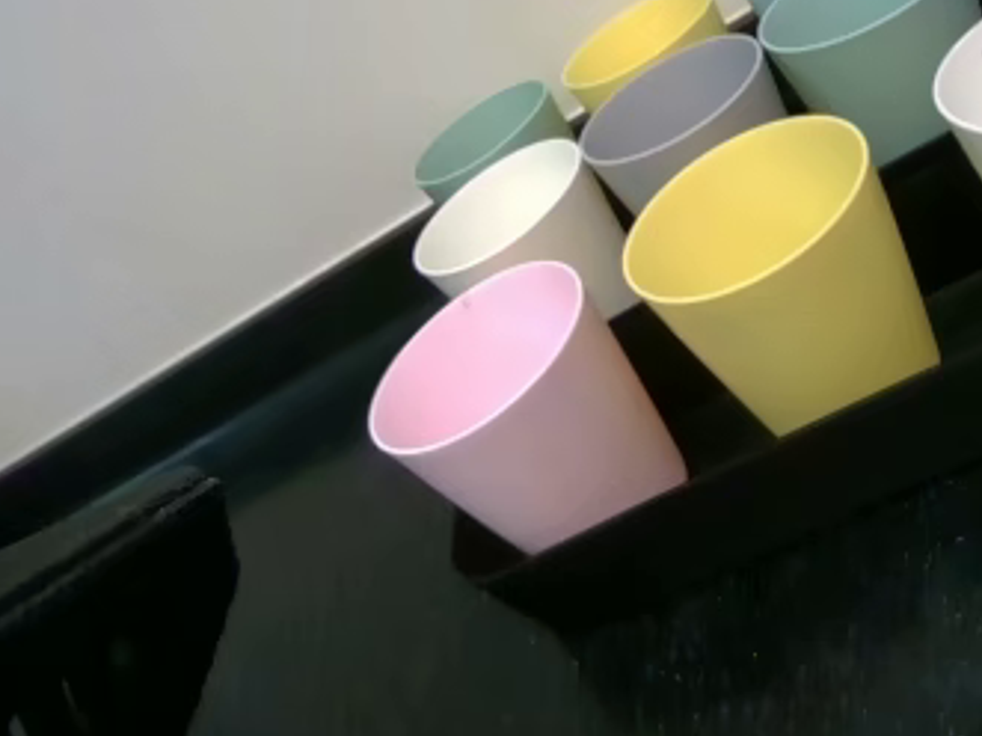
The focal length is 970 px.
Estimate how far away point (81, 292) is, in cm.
55.7
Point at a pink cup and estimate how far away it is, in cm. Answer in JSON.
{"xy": [511, 411], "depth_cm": 26.3}
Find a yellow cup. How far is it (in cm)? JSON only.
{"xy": [772, 203], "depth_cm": 30.5}
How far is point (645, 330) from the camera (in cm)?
34.1
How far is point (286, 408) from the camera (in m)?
0.56
